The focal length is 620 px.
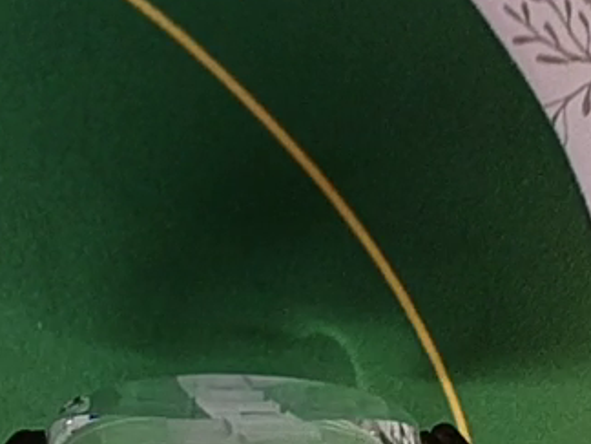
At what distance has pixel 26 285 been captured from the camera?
108mm

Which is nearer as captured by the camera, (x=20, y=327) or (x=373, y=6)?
(x=373, y=6)

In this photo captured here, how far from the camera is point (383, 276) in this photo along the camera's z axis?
0.106m

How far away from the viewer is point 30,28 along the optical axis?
9.1cm

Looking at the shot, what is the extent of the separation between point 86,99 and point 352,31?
4.4cm

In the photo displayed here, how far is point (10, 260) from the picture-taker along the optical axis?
10.6 cm

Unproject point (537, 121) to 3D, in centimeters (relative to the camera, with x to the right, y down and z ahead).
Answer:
(4.0, -1.6, 9.7)

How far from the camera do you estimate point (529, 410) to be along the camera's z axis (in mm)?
117

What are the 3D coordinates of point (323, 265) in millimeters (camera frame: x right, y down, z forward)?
(5, 7, 105)

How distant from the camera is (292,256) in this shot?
0.105 metres

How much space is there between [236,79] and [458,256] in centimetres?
4.8

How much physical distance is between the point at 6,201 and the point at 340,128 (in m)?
0.059

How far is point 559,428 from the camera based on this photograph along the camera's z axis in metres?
0.119

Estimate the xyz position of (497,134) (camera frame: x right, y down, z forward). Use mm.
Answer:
(33, -14, 97)

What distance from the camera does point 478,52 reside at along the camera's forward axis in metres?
0.093

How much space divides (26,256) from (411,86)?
7.3 cm

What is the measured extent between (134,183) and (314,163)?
1.18 inches

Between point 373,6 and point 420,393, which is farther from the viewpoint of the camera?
point 420,393

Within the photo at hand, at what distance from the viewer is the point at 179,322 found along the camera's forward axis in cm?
10.9
